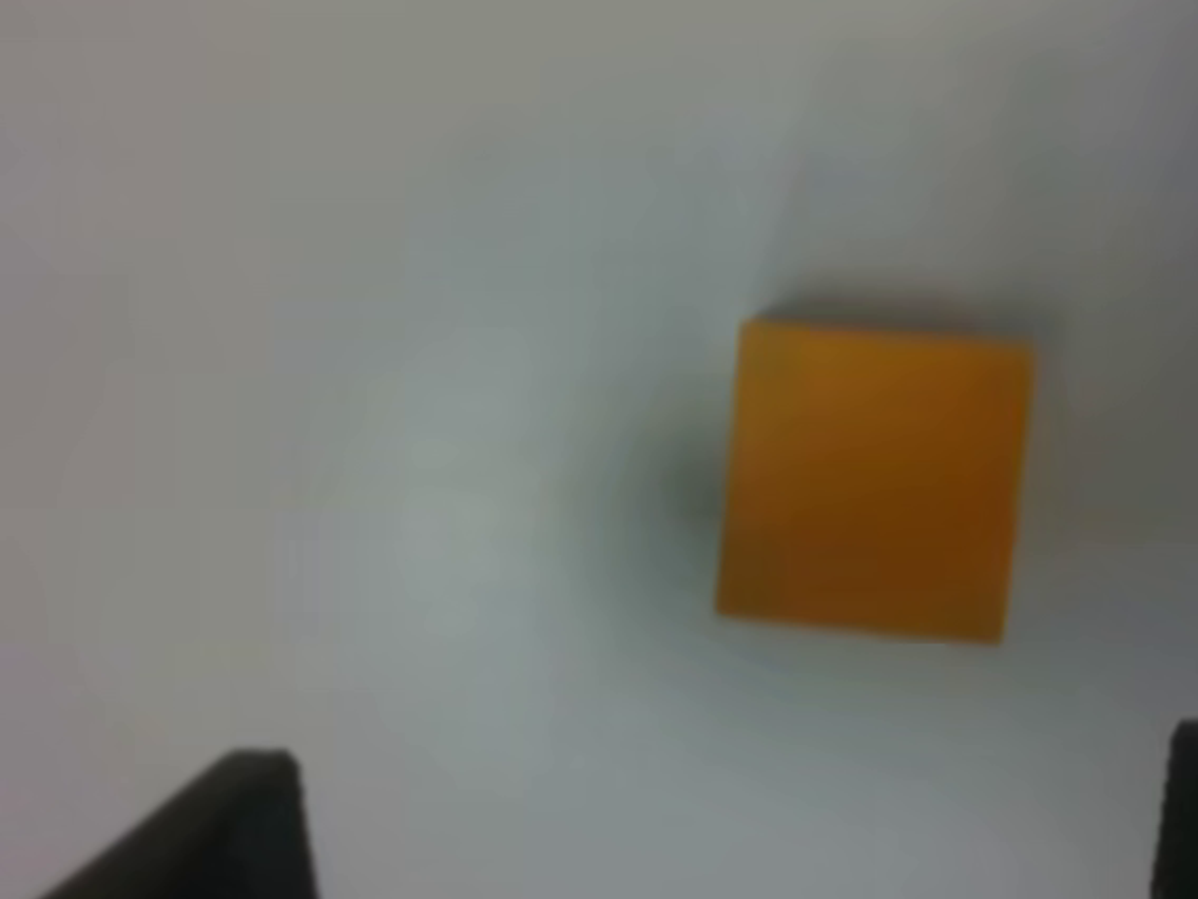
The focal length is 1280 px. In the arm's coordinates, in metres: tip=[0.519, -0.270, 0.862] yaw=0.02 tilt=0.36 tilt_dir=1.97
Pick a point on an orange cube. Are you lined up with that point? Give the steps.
Orange cube: at (876, 482)
Going straight down, the gripper lands at: (751, 623)
Offset right in the picture ≈ 0.018 m
Offset up in the picture ≈ 0.026 m
Picture right, in the arm's axes = (cos(yaw), sin(yaw)) = (cos(0.02), sin(0.02)) = (1.000, 0.020)
Picture up, in the arm's axes = (-sin(yaw), cos(yaw)) = (-0.020, 1.000)
Move = offset right × picture right + offset up × picture up = 0.018 × (1.000, 0.020) + 0.026 × (-0.020, 1.000) = (0.017, 0.026) m
New position = tip + move = (0.519, -0.270) + (0.017, 0.026) = (0.536, -0.244) m
Length of the move = √(0.017² + 0.026²) = 0.031 m
Lined up (within 0.02 m)? 0.031 ≥ 0.02, so no
